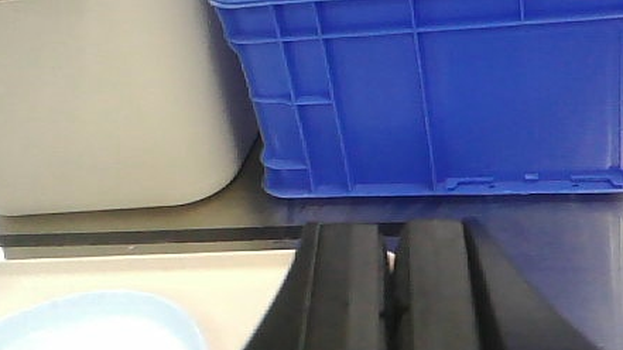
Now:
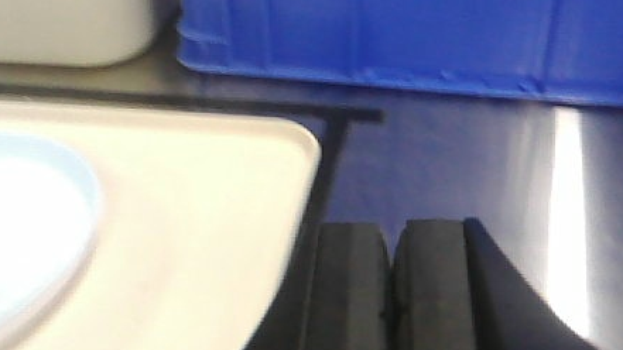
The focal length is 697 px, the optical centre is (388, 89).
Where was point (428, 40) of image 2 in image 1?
[503, 144]
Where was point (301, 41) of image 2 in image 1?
[377, 159]
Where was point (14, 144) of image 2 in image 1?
[117, 298]
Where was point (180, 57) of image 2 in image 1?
[265, 186]
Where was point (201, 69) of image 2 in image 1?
[286, 196]
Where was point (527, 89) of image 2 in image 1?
[616, 183]
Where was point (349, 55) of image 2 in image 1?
[426, 167]
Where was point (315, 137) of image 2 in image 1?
hidden
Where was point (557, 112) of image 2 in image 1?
out of view
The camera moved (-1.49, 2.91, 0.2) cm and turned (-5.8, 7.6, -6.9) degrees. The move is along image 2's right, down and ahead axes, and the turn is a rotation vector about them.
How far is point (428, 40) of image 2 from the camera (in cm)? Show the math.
In image 1: (503, 144)
Lens distortion: small
Corrected for the turn = (503, 144) rotated by (5.8, -7.6, 6.9) degrees = (406, 81)
Parallax in y = 81 - 40 = 41 px
Pixels from centre = 81 - 89 = -8 px
Depth = (focal length * move down - pixels from centre * move ahead) / parallax = (697 * 2.91 - (-8) * 0.2) / 41 = (2028.27 - (-1.6)) / 41 = 2029.87 / 41 = 49.5 cm
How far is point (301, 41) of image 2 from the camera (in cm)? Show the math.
In image 1: (377, 159)
Lens distortion: small
Corrected for the turn = (377, 159) rotated by (5.8, -7.6, 6.9) degrees = (280, 81)
Parallax in y = 81 - 41 = 40 px
Pixels from centre = 81 - 89 = -8 px
Depth = (focal length * move down - pixels from centre * move ahead) / parallax = (697 * 2.91 - (-8) * 0.2) / 40 = (2028.27 - (-1.6)) / 40 = 2029.87 / 40 = 50.7 cm
